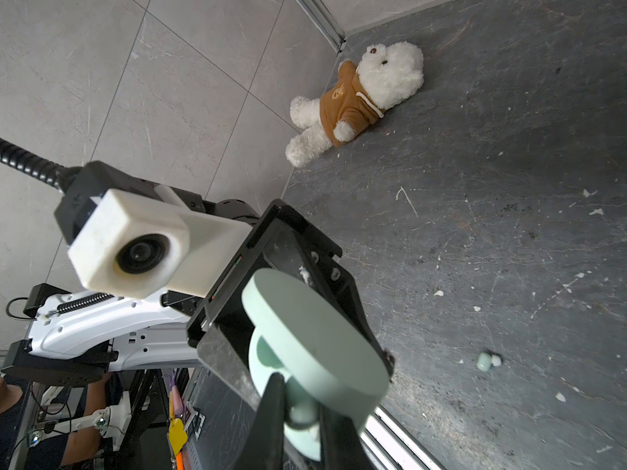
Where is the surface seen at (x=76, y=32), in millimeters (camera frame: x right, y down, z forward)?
(-439, -352, 470)

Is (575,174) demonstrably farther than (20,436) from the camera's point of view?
No

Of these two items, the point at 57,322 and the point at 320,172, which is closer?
the point at 57,322

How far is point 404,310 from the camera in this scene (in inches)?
17.44

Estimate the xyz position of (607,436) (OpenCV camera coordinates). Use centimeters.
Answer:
(29.4, 18.8, 27.6)

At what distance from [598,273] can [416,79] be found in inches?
14.81

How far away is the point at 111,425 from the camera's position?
103.3 centimetres

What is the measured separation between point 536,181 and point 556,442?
291 millimetres

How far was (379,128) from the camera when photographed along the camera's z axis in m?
0.584

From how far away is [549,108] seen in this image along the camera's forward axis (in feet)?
1.259

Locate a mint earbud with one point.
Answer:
(303, 411)

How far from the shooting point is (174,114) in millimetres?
603

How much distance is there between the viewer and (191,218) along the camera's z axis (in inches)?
4.84

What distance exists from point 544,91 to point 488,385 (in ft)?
1.283

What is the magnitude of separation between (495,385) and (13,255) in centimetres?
84.9

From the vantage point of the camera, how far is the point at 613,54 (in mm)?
354

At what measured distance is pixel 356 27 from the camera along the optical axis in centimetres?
75.4

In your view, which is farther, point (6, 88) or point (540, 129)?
point (6, 88)
